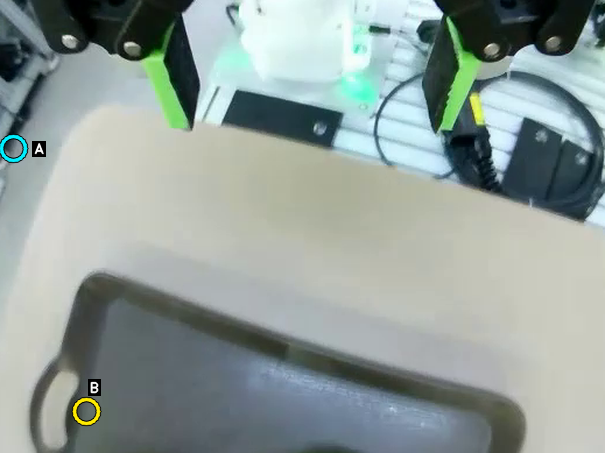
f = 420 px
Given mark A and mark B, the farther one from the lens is mark A.
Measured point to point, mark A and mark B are 170.1cm apart.
